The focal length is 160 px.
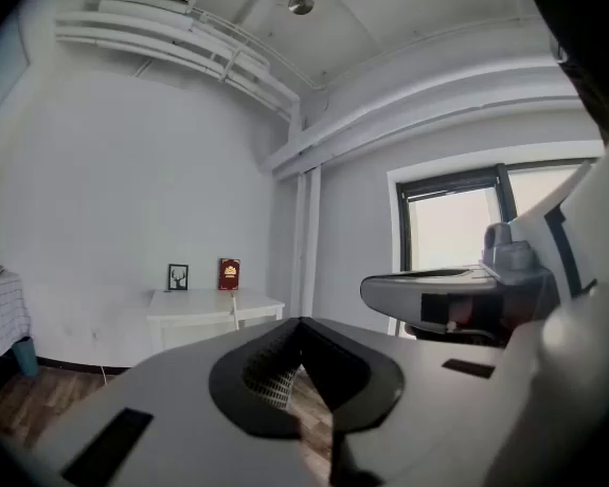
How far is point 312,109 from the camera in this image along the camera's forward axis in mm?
1514

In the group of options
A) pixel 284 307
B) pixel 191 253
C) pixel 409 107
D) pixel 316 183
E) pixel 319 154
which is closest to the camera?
pixel 409 107

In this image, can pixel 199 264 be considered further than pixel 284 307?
No

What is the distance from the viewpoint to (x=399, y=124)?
2.715 ft

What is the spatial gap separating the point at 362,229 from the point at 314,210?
0.455m

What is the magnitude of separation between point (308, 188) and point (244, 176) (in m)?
0.665

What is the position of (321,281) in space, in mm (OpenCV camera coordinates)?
(165, 365, 1530)

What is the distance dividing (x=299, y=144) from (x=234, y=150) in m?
0.698

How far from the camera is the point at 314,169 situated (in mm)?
1448

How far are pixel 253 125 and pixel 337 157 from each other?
1.049 meters

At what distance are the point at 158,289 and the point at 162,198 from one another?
2.319 feet

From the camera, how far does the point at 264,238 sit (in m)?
1.621

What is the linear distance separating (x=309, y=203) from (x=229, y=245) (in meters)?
0.850

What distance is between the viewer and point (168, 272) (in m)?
0.992

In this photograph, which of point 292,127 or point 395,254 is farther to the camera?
point 292,127

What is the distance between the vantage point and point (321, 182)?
1.622m

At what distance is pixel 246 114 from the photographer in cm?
143.5

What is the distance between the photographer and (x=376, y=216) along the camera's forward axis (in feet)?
3.945

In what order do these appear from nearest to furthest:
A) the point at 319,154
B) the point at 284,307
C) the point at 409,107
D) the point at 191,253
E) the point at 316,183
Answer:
the point at 409,107 < the point at 191,253 < the point at 319,154 < the point at 316,183 < the point at 284,307

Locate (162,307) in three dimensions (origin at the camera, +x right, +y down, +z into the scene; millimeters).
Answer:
(-746, 352, 644)

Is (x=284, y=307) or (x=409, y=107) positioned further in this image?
(x=284, y=307)

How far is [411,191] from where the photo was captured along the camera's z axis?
1239mm

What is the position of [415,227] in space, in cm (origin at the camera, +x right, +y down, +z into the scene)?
(97.4, -13.5, 125.1)
